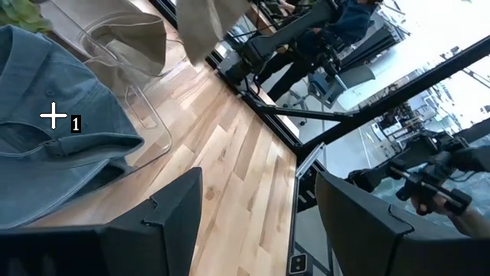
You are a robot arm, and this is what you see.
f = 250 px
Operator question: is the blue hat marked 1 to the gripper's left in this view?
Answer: yes
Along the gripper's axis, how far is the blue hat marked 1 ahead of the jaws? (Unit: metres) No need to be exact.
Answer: 0.19 m
